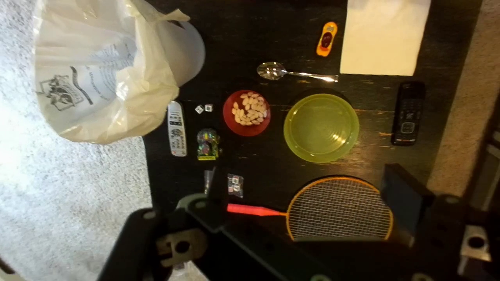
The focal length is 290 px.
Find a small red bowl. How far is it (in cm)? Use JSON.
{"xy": [247, 132], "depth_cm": 78.2}
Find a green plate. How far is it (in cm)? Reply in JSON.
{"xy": [320, 127], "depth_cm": 74.8}
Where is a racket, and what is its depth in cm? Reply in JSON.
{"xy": [340, 206], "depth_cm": 83.2}
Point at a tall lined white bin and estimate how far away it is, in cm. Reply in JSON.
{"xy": [156, 78], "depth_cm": 47.4}
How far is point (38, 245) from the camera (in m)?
1.95
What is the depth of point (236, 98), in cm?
75.6
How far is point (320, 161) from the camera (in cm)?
77.6
